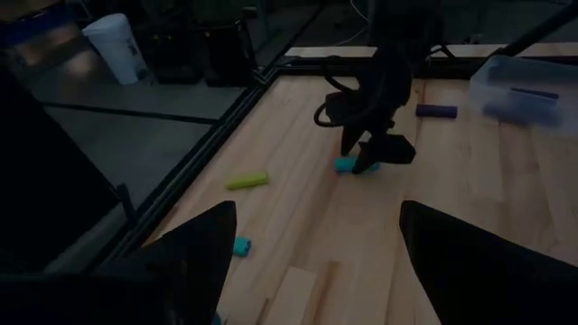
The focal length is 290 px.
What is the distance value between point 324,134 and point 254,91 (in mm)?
275

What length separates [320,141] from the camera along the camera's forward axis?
1.963 feet

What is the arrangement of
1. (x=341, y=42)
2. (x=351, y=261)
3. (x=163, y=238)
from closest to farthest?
(x=163, y=238) < (x=351, y=261) < (x=341, y=42)

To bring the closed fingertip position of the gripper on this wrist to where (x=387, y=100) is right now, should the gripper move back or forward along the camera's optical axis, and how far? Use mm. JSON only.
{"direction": "forward", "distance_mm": 254}

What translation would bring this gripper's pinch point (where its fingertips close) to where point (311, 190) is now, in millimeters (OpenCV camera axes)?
(25, 25, 396)

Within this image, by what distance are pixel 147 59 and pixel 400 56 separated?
3.122 metres

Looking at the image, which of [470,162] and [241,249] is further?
[470,162]

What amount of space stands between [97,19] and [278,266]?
378.0 cm

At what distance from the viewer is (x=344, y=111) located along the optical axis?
425mm

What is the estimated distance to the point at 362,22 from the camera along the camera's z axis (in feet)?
10.066

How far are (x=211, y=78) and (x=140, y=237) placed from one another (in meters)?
2.434

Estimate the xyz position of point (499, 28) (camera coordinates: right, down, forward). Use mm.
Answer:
(1751, -1147, 2425)

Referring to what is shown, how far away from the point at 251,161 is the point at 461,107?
1.449 ft

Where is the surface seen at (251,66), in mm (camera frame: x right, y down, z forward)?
(-345, -865, 2555)

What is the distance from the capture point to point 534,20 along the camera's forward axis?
95.33 inches

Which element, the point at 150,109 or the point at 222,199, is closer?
the point at 222,199

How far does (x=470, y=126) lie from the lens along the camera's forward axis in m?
0.548

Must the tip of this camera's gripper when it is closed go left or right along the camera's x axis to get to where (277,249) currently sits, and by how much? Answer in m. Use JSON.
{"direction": "left", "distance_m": 0.030}

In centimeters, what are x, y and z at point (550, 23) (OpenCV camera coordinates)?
(48.6, -26.6, 54.3)

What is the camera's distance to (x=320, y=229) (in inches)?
17.57

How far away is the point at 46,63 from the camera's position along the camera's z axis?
4195mm

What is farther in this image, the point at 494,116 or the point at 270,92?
the point at 270,92

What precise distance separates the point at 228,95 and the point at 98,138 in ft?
3.726

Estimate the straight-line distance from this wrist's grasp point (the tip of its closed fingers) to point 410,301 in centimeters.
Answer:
31.1

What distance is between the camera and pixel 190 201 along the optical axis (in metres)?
0.542

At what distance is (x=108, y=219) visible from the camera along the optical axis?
1.735 m

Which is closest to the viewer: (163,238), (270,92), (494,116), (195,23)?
(163,238)
